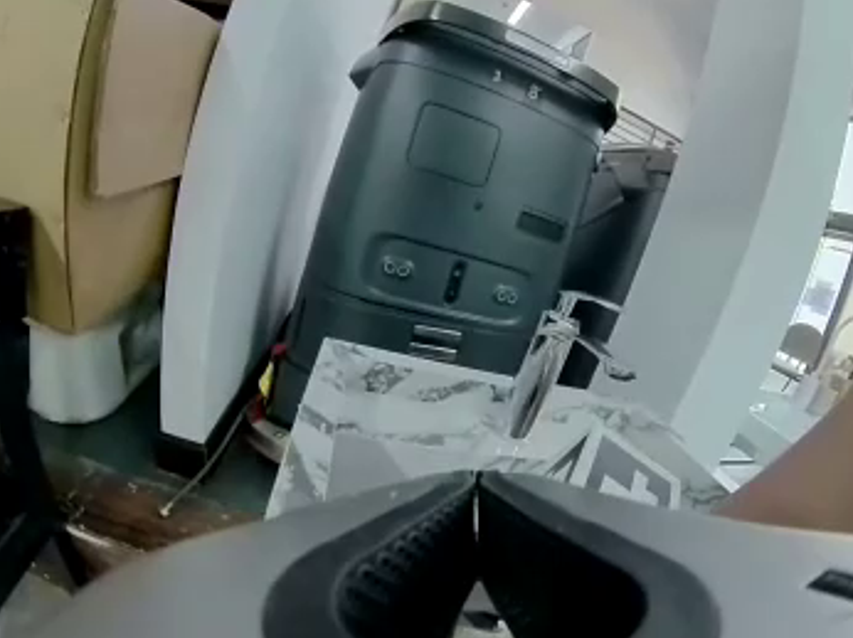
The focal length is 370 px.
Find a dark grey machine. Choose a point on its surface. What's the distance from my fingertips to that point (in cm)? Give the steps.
Where the fingertips would meet: pixel (498, 461), depth ≈ 11.0 cm
Dark grey machine: pixel (462, 200), depth ≈ 68.8 cm
Ahead = object depth − fingertip depth = 68.8 − 11.0 = 57.8 cm
Right of the fingertips ≈ -2.8 cm
Down from the fingertips ≈ -22.2 cm
Total distance = √(ahead² + right² + down²) = √(57.8² + (-2.8)² + (-22.2)²) = 62.0 cm
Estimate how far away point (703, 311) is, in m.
0.549
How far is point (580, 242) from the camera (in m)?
1.122
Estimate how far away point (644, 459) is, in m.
0.190
